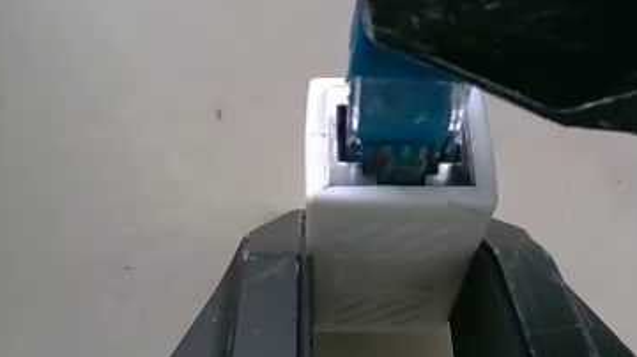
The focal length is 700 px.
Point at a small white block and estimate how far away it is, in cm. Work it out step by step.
Position in the image: (393, 248)
Edges: (306, 205), (494, 205)
Apparent size = 494 − 306 = 188 px
True size ≈ 2.0 cm
Distance from the camera = focal length × true size ÷ apparent size = 700 × 2.0 ÷ 188 = 7.4 cm
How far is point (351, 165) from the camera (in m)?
0.08
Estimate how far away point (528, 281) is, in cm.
7.6
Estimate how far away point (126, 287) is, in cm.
10.3
